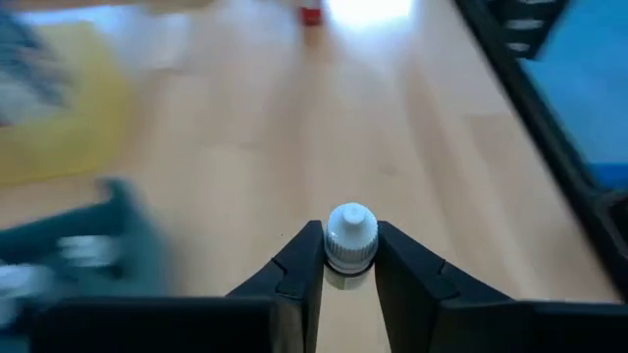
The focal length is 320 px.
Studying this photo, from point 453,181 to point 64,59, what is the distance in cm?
35.2

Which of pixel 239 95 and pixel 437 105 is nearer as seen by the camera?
pixel 437 105

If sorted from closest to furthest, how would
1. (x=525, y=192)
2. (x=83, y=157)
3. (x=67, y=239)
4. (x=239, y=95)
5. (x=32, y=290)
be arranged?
1. (x=32, y=290)
2. (x=67, y=239)
3. (x=525, y=192)
4. (x=83, y=157)
5. (x=239, y=95)

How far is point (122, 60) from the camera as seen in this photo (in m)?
0.357

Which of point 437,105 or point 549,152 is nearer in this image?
point 549,152

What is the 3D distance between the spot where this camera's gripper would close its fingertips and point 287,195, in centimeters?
14.3

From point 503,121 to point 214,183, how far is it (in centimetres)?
25.4

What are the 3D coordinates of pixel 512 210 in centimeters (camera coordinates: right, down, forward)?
(14.3, 2.2, 23.1)

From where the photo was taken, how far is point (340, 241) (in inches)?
3.44

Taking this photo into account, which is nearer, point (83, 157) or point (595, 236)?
point (595, 236)

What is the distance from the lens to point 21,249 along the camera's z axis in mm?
207

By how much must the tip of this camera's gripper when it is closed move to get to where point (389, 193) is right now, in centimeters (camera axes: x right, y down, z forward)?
(4.5, -0.8, 13.4)

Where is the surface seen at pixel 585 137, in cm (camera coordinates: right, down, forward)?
(22.2, -3.5, 26.0)

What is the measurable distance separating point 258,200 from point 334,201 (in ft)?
0.192

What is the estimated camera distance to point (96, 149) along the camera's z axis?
0.869 ft

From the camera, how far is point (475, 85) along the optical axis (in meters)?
0.304

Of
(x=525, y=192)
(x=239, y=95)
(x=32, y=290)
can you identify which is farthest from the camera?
(x=239, y=95)

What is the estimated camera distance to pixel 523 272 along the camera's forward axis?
0.206 meters

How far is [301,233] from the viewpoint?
0.094 meters

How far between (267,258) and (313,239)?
142mm

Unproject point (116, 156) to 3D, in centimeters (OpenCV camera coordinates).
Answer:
(-17.8, -2.1, 28.0)

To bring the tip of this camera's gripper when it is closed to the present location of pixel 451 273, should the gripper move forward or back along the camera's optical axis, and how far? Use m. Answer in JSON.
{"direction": "back", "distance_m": 0.041}

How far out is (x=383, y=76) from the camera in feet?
1.038

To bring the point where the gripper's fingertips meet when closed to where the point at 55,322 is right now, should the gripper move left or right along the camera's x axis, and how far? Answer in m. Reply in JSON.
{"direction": "left", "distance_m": 0.040}

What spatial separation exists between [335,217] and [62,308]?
0.065 metres

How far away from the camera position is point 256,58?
0.343m

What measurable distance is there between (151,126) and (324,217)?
0.189 m
